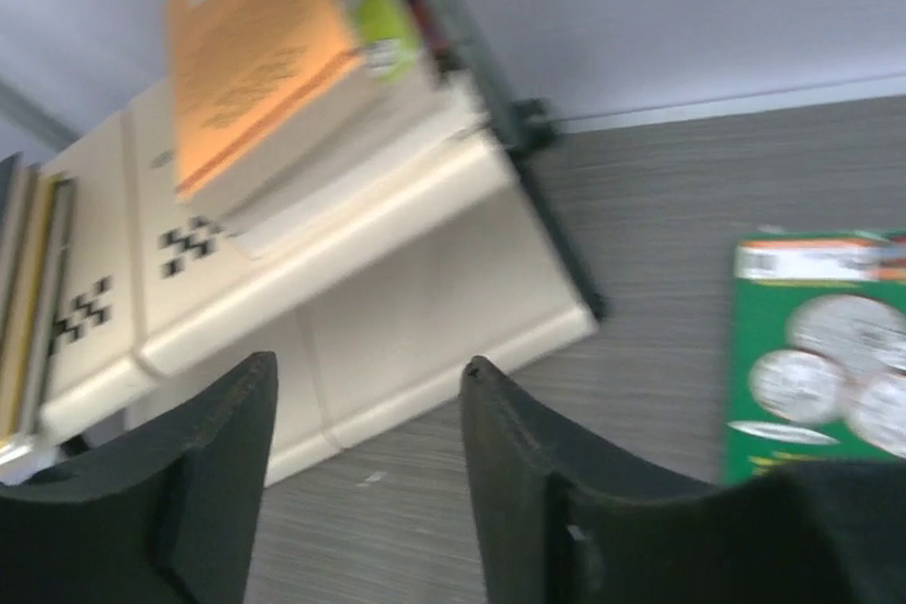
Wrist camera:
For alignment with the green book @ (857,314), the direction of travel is right.
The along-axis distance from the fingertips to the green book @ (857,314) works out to 13.9 cm.
